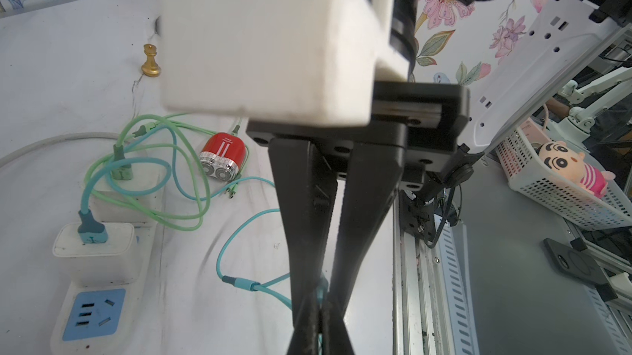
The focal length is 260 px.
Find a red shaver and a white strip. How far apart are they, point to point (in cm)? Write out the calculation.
Red shaver: pixel (221, 154), depth ≈ 35.4 cm
White strip: pixel (91, 352), depth ≈ 19.6 cm
Difference across the image ≈ 15.4 cm
Depth difference = 35.4 - 19.6 = 15.8 cm
Distance = √(difference across the image² + depth difference²) = √(15.4² + 15.8²) = 22.1 cm
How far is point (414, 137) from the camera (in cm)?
10.5
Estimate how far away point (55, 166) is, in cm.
29.5
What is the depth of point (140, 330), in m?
0.236
